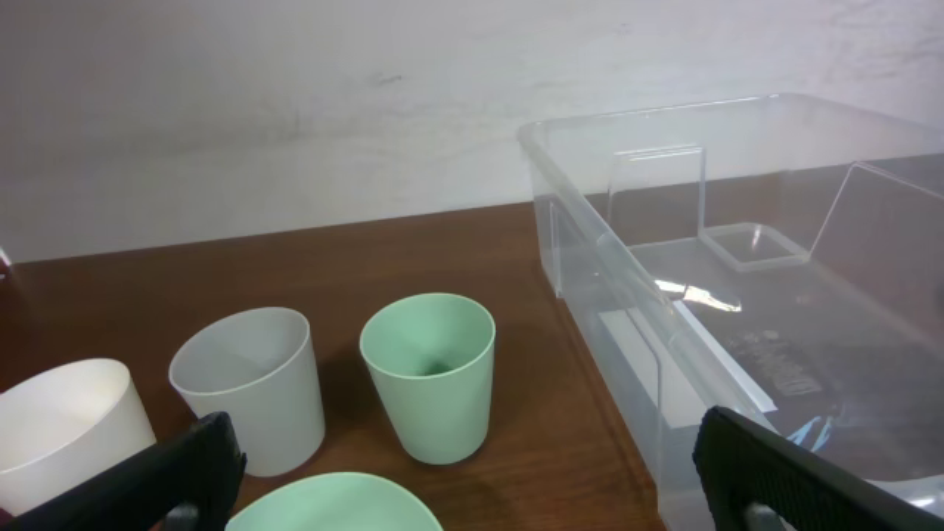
How far are you from the mint-green cup located at <428, 337>? Measure from the fingertips. Answer: It measures 8.8 inches.
